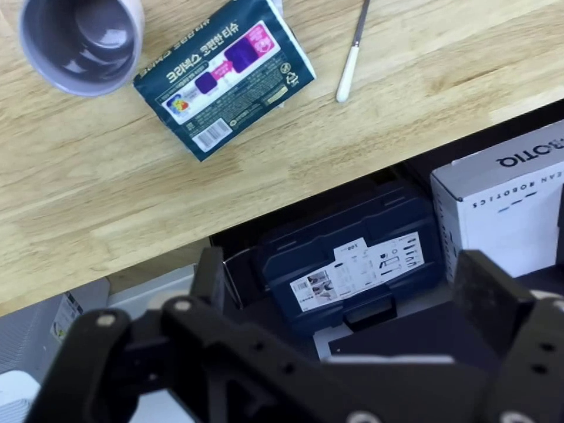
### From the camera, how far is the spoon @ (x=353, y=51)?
0.471 metres

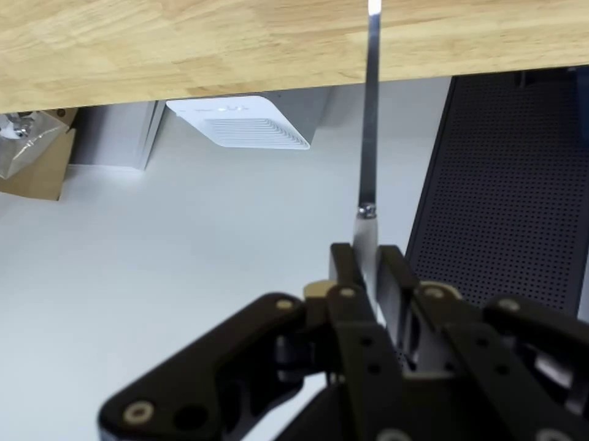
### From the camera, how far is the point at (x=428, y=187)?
0.995 metres

